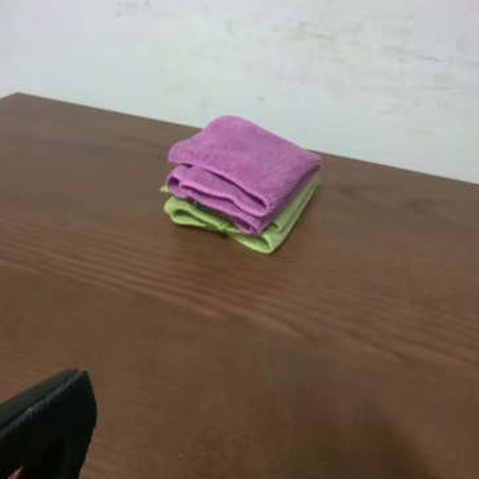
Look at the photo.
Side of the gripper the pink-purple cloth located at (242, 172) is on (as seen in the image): left
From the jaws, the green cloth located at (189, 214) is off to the left as seen in the photo.
